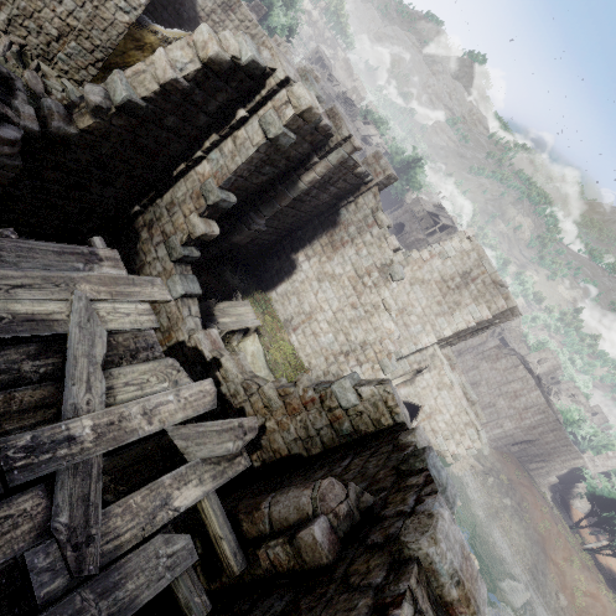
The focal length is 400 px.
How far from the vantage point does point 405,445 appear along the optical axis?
22.4 feet

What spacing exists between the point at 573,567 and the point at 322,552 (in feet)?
170

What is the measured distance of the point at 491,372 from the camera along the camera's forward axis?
47.6m

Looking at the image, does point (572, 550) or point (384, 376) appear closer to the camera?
point (384, 376)

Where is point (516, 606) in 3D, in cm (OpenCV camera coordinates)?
(1688, 2431, 3369)

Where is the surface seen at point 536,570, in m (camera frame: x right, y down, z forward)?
(21.40, 24.72, 38.99)

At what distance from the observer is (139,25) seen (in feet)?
48.2

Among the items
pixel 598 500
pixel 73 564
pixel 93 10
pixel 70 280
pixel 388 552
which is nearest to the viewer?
pixel 73 564

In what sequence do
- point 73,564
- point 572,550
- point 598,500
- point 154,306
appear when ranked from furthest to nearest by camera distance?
1. point 598,500
2. point 572,550
3. point 154,306
4. point 73,564

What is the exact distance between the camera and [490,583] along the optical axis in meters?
32.6

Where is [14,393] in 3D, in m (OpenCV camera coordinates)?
(-2.40, 0.69, 3.13)

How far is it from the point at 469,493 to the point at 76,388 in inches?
1689

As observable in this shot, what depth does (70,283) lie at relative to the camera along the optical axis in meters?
4.10

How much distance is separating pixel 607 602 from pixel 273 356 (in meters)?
46.2

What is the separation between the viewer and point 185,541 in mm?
3601

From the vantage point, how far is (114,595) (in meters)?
2.94

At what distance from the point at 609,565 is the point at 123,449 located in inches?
3035

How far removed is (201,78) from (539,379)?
193ft

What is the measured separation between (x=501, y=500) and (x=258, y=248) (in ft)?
127

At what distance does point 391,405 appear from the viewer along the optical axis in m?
8.96

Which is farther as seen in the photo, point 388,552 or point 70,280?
point 70,280

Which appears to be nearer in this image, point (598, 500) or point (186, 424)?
point (186, 424)

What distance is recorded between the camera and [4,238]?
3.78m
